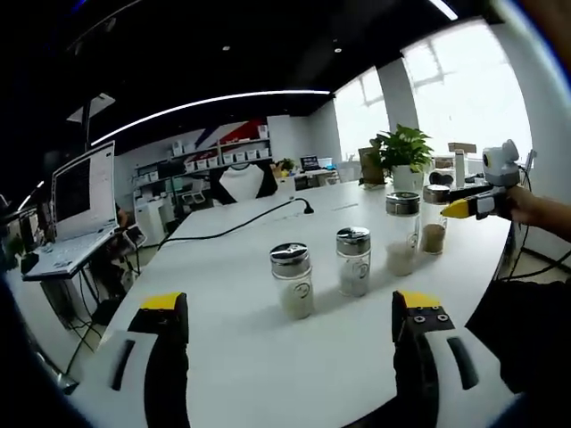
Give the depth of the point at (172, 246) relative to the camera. 0.51 m.
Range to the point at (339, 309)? The camera is 0.21 m from the point at (339, 309).
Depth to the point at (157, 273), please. It's 0.34 m away.
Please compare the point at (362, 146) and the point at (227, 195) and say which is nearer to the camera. Going with the point at (227, 195).
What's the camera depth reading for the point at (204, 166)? 4.61 m from the camera.
